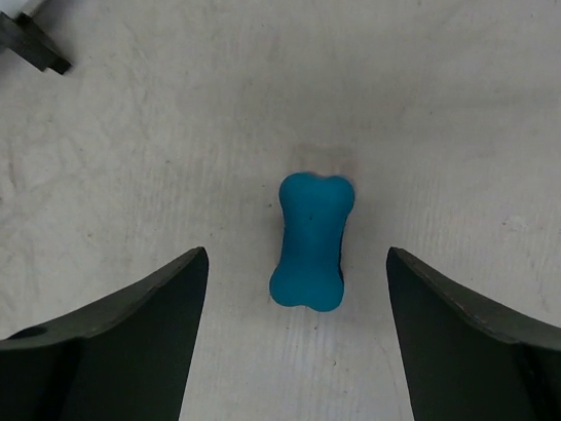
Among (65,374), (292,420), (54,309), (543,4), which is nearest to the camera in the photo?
(65,374)

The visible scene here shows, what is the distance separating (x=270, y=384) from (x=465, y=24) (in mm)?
231

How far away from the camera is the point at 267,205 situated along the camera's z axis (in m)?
0.23

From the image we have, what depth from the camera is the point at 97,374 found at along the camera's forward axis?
7.2 centimetres

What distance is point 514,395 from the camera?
6.1cm

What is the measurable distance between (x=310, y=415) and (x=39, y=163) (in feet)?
0.75

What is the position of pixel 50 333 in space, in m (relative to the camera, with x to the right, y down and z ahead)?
(-0.042, 0.023, 0.075)

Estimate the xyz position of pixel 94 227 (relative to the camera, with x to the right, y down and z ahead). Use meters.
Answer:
(-0.116, 0.011, 0.253)

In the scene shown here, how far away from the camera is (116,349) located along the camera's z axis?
0.08 metres

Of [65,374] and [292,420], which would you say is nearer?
[65,374]

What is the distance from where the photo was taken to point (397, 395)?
0.23 m

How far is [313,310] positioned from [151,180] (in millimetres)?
124

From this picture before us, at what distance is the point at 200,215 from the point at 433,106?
0.14 m

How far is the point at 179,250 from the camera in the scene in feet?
0.80

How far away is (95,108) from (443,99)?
0.20m

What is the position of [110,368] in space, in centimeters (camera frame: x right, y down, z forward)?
(-3.2, 3.0, 7.6)

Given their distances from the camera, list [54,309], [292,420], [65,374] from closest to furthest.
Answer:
[65,374] < [292,420] < [54,309]

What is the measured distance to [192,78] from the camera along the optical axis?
237 mm

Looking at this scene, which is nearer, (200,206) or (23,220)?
(200,206)

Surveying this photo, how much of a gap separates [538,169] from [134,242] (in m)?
0.23

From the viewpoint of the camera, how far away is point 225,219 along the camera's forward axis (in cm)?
23.7

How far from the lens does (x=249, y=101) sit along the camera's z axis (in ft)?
0.76

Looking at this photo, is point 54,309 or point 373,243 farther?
point 54,309
